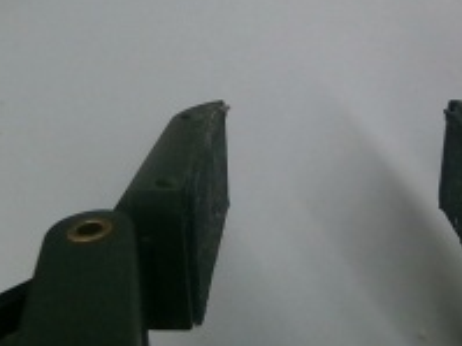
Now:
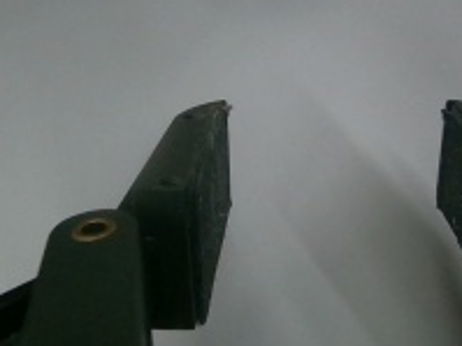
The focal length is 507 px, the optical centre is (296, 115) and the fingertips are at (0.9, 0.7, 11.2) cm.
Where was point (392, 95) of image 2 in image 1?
[390, 89]
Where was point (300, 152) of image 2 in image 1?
[303, 143]
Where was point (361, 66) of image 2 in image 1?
[361, 62]
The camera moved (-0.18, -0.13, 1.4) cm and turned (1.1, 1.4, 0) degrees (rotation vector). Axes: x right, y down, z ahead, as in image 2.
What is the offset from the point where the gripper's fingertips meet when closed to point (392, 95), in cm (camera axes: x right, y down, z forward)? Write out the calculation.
In image 1: (390, 89)
Lens distortion: small
With the camera's turn undone = (390, 89) rotated by (-1.1, -1.4, 0) degrees = (377, 99)
Shift in x = 377 - 392 = -15 px
Pixels from centre = 377 - 296 = 81 px
Depth = (focal length · move right - pixels from centre · move ahead) / shift = (507 · (-0.18) - 81 · 1.4) / (-15) = (-91.26 - 113.4) / (-15) = -204.66 / (-15) = 13.6 cm
Right of the camera = (x - centre x) · depth / focal length = (392 - 296) · 13.6 / 507 = 2.6 cm
Down from the camera = (y - centre y) · depth / focal length = (95 - 115) · 13.6 / 507 = -0.5 cm
From the fingertips = (right, down, depth) - fingertips = (2.6, -0.5, 13.6) - (0.9, 0.7, 11.2) = (1.7, -1.2, 2.4) cm
Between the fingers? no
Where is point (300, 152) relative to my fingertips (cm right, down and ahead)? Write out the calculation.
In image 1: (303, 143)
Lens distortion: small
With the camera's turn undone = (303, 143) rotated by (-1.1, -1.4, 0) degrees = (291, 153)
Shift in x = 291 - 300 = -9 px, too small to triangulate
Depth by eye ≈ 13.7 cm
Right of the camera = (x - centre x) · depth / focal length = (300 - 296) · 13.7 / 507 = 0.1 cm
Down from the camera = (y - centre y) · depth / focal length = (152 - 115) · 13.7 / 507 = 1.0 cm
From the fingertips = (right, down, depth) - fingertips = (0.1, 1.0, 13.7) - (0.9, 0.7, 11.2) = (-0.8, 0.3, 2.5) cm
Between the fingers? no
